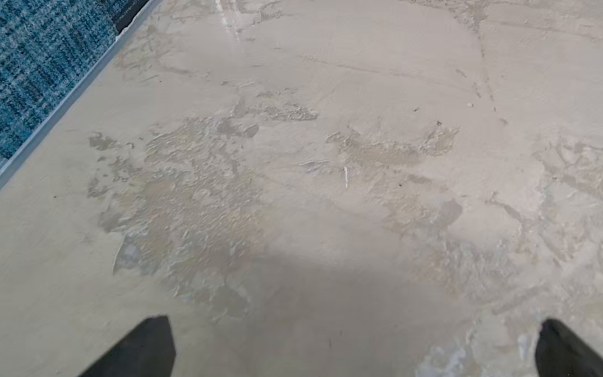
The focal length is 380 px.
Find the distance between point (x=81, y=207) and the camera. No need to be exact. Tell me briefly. From the lens, point (x=81, y=207) is about 22 centimeters away.
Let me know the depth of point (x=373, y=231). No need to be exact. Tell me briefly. Along the camera's viewing axis, point (x=373, y=231) is 19 centimeters out.
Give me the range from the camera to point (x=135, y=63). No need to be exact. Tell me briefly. Relative to the camera, point (x=135, y=63) sits at a depth of 28 centimeters.
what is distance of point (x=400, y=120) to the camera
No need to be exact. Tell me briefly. From the lens, point (x=400, y=120) is about 22 centimeters away.
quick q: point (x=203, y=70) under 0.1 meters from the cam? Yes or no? No
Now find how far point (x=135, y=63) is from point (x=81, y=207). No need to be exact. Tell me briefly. Measured point to point, point (x=81, y=207) and point (x=135, y=63) are 11 centimeters apart.
